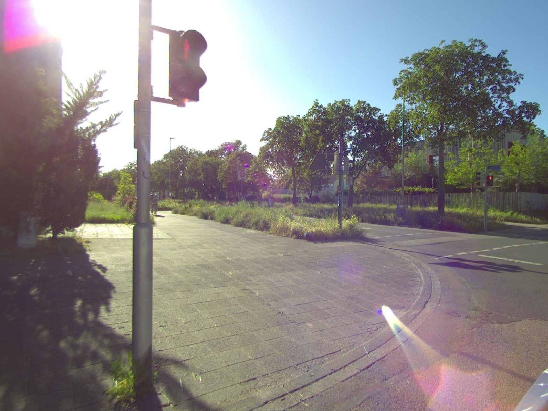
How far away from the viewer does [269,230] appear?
13530 millimetres

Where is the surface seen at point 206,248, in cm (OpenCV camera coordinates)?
(-179, 110, 909)

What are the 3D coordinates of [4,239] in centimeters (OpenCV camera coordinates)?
(-618, 76, 795)

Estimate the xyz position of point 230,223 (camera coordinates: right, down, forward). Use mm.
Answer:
(-2090, 835, 16494)

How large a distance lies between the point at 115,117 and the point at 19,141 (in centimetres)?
238

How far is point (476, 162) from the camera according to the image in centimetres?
2942

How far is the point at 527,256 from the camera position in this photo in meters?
8.84

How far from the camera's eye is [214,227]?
1411 centimetres

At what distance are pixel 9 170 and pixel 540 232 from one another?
2118cm

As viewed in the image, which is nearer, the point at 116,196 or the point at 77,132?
the point at 77,132

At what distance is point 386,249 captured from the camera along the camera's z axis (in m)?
9.84

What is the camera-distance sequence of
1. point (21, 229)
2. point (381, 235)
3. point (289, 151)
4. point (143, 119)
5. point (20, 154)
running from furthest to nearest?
point (289, 151), point (381, 235), point (20, 154), point (21, 229), point (143, 119)

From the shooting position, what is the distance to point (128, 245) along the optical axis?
29.4 ft

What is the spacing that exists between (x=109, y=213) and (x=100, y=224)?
175 inches

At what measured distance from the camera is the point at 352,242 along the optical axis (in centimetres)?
1093

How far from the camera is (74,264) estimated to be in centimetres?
658

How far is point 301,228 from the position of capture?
40.4ft

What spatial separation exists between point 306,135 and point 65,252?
29.5 meters

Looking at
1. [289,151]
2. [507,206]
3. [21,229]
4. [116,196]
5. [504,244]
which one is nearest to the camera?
[21,229]

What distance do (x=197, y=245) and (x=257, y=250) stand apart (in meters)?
1.88

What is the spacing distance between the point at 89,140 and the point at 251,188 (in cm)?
6994

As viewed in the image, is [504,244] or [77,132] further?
[504,244]
